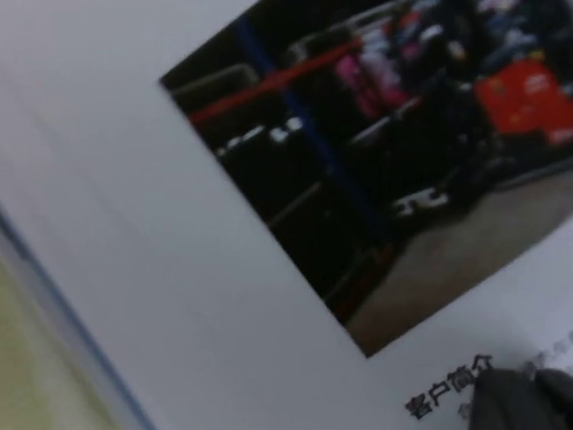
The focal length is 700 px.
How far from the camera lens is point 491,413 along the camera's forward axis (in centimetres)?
10.1

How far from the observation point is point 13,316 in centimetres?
13.2

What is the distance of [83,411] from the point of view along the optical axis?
0.448ft

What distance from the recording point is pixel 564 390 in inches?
4.07

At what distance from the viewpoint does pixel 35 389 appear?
13.2cm

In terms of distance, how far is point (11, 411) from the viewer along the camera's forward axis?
0.13m

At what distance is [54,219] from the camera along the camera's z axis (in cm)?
14.1

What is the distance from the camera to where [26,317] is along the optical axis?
0.439 ft
